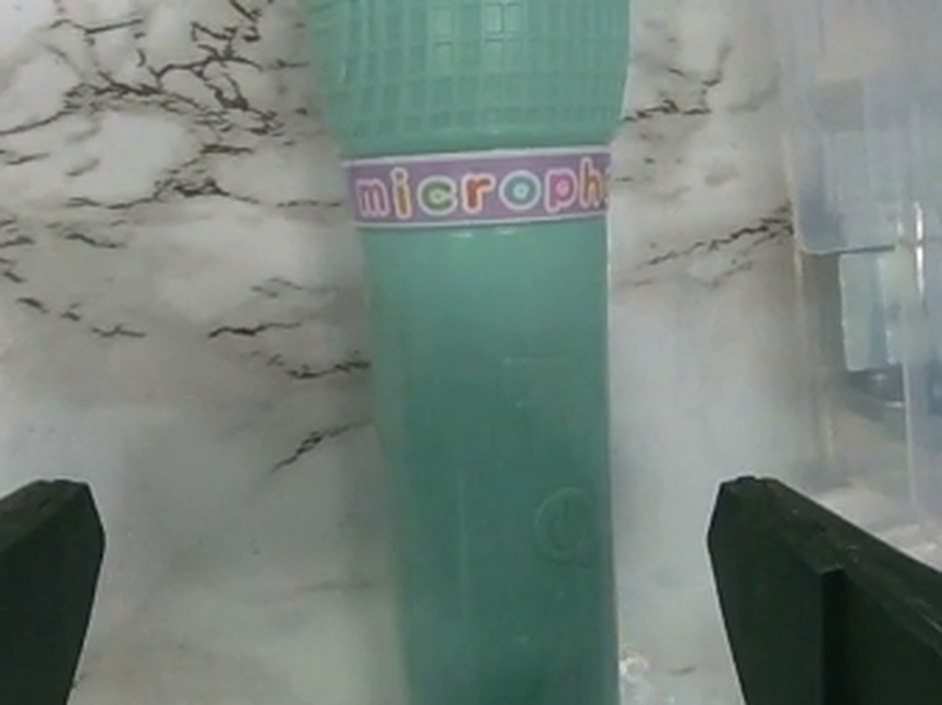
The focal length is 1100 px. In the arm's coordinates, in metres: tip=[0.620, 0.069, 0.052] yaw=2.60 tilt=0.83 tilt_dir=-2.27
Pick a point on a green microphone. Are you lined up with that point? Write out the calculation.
Green microphone: at (469, 383)
Spot straight below the gripper: (399, 499)
Error right in the picture ~ 0.009 m
Error up in the picture ~ 0.017 m
Picture right, in the arm's axes = (cos(yaw), sin(yaw)) = (cos(2.60), sin(2.60)) = (-0.857, 0.516)
Picture up, in the arm's axes = (-sin(yaw), cos(yaw)) = (-0.516, -0.857)
Move = error right * picture right + error up * picture up = 0.009 * (-0.857, 0.516) + 0.017 * (-0.516, -0.857) = (-0.016, -0.010) m
Target = tip + move = (0.620, 0.069) + (-0.016, -0.010) = (0.604, 0.059) m
Length of the move = sqrt((-0.016)**2 + (-0.010)**2) = 0.019 m
Lined up (within 0.02 m)? 0.019 < 0.02, so yes
